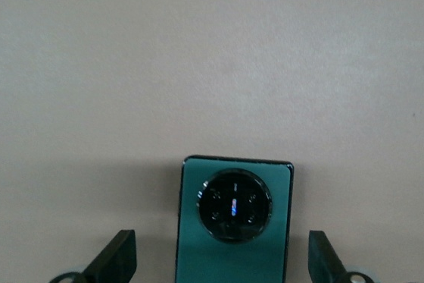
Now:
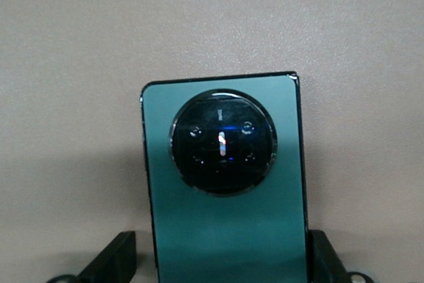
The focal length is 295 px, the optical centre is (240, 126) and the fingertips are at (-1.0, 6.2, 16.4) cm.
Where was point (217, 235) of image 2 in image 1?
[221, 269]
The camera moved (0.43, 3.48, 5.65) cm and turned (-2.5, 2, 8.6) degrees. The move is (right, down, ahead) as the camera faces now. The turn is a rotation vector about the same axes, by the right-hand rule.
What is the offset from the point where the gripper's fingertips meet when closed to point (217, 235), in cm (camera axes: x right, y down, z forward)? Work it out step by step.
Match in image 1: (221, 269)
Lens distortion: small
Corrected for the turn = (221, 269) rotated by (2.5, -2, -8.6) degrees = (231, 256)
Disparity in y = 256 − 235 = 21 px
Pixels from centre = 256 − 126 = 130 px
Depth = (focal length × move down − pixels from centre × move ahead) / disparity = (295 × 3.48 − 130 × 5.65) / 21 = (1026.6 − 734.5) / 21 = 292.1 / 21 = 13.9 cm
Right of the camera = (x − centre x) × depth / focal length = (217 − 240) × 13.9 / 295 = -1.1 cm
Down from the camera = (y − centre y) × depth / focal length = (235 − 126) × 13.9 / 295 = 5.1 cm
From the fingertips = (right, down, depth) − fingertips = (-1.1, 5.1, 13.9) − (-1.0, 6.2, 16.4) = (-0.1, -1.1, -2.5) cm
Between the fingers? maybe
